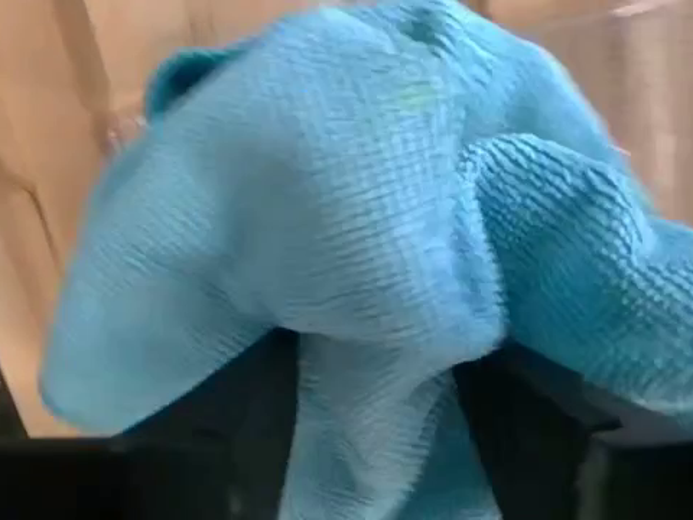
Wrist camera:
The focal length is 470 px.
sensor-to-blue towel at (360, 217) distance (centimeters)	7.5
the spot at pixel (259, 146) distance to camera (centimeters)	8.0
front-most of the spot at pixel (618, 133), the spot at pixel (534, 382)	spot at pixel (534, 382)
the spot at pixel (630, 120) depth estimate (centimeters)	14.8
the spot at pixel (412, 386) z-depth (centimeters)	8.7
dist the blue towel at (360, 217) to the spot at pixel (676, 42) (centimeters)	13.0
shallower of the spot at pixel (345, 419) and the spot at pixel (676, 42)	spot at pixel (345, 419)
